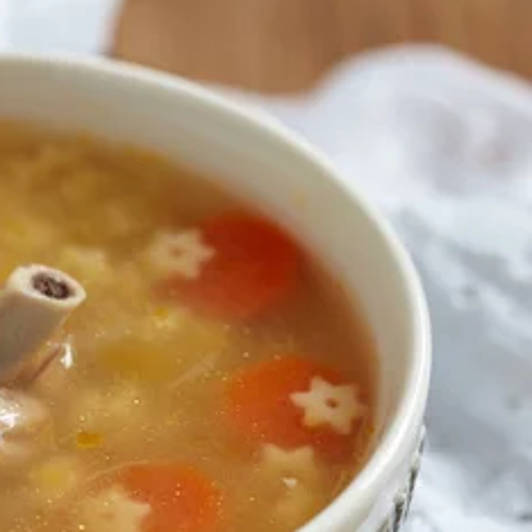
Operator: How far away does the orange carrot slice @ x=278, y=410 sit from the point where this was shot? (in m)
Robot: 0.475 m.
Operator: How far does the spot at x=26, y=501 lie from the point of view of this shot? (in m)
Robot: 0.453 m.
Operator: So how far away from us is the spot at x=139, y=137 in this picture? (in m)
Robot: 0.527 m.
Operator: For this image, determine the depth of the spot at x=328, y=321. (in m)
Robot: 0.496 m.
Operator: Along the viewing direction, how far away is the spot at x=171, y=373? (in m)
Robot: 0.480 m.
Operator: Based on this photo, what's the distance between the spot at x=171, y=373 and the orange carrot slice @ x=278, y=410? (in m)
Robot: 0.018 m.
